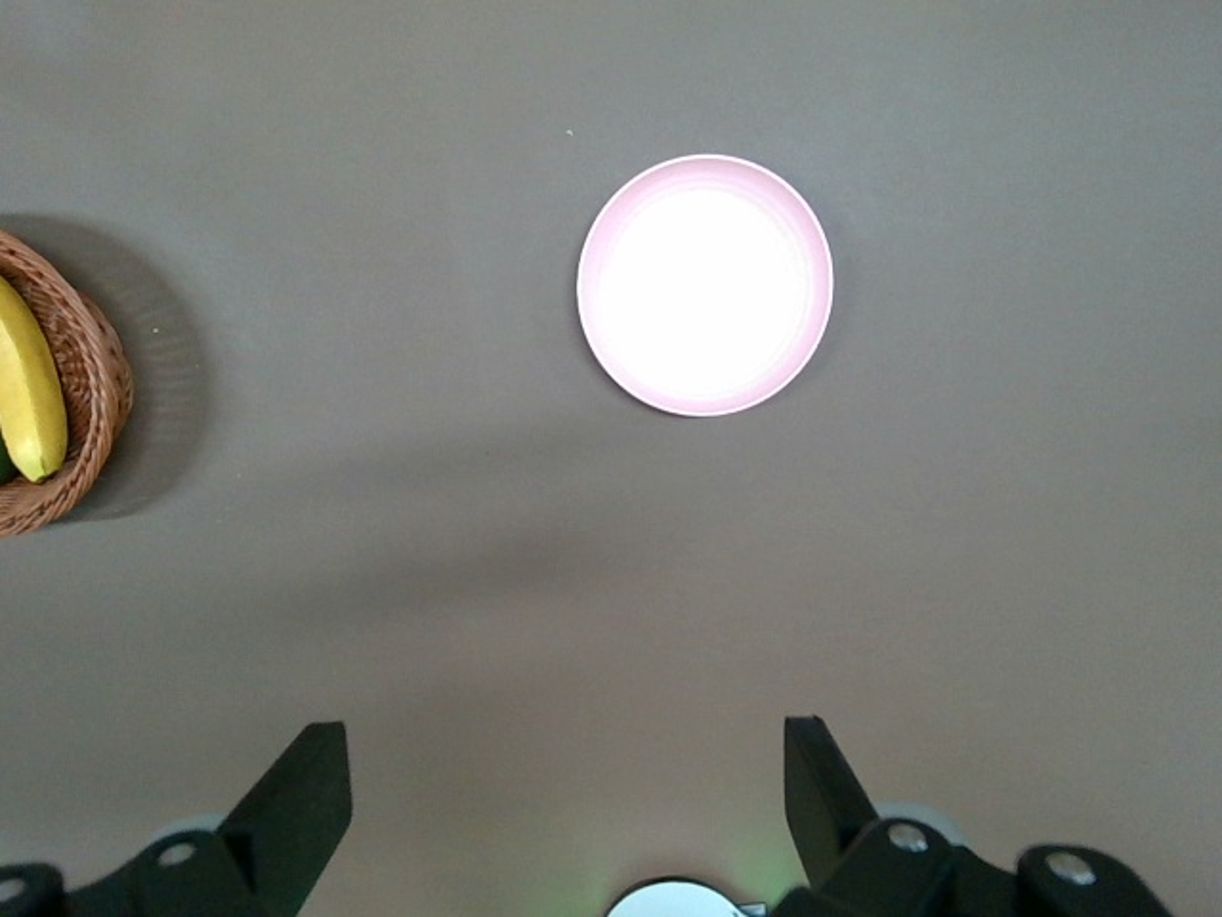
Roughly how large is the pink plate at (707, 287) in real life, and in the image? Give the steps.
Real size ≈ 20.0 cm
Edges: (705, 155), (705, 417)
Size in pixels = 417 − 155 = 262 px
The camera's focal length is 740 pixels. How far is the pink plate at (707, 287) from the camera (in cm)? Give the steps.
Depth = focal length × real size ÷ size in pixels = 740 × 20.0 ÷ 262 = 56.5 cm
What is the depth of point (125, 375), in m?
0.59
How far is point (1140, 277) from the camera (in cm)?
58.5
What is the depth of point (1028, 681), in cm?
65.6
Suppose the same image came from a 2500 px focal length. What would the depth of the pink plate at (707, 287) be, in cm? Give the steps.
Depth = focal length × real size ÷ size in pixels = 2500 × 20.0 ÷ 262 = 190.8 cm
